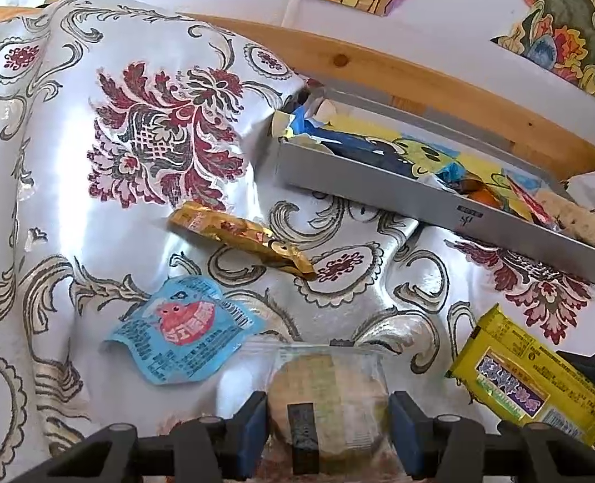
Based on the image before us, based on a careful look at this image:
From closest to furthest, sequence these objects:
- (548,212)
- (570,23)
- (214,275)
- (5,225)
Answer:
(5,225)
(214,275)
(548,212)
(570,23)

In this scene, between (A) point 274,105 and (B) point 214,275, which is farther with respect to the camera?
(A) point 274,105

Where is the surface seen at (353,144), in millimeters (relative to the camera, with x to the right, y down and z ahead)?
(63, -115, 470)

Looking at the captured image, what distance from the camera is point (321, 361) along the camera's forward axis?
0.501 ft

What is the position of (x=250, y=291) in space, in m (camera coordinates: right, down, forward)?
(-0.031, 0.032, 0.269)

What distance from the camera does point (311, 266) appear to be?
288 millimetres

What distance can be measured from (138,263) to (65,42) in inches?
8.78

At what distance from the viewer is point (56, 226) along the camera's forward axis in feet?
0.673

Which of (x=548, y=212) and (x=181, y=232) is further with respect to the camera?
(x=548, y=212)

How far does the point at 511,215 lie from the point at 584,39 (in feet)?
1.549

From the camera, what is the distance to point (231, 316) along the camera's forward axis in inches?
9.86

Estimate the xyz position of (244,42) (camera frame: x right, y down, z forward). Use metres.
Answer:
(-0.064, -0.233, 0.440)

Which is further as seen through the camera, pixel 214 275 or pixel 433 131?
pixel 433 131

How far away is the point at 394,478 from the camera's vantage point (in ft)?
0.416

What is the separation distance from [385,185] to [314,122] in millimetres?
145

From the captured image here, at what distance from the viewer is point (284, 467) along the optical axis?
12.9cm

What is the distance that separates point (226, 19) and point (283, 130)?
0.999 ft

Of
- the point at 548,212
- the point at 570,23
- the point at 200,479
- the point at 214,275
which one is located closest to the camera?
the point at 200,479

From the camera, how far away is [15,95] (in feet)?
0.907

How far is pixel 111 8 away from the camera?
36.9 centimetres

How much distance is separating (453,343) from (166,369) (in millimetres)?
186

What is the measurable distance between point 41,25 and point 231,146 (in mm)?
268

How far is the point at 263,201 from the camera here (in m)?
0.357
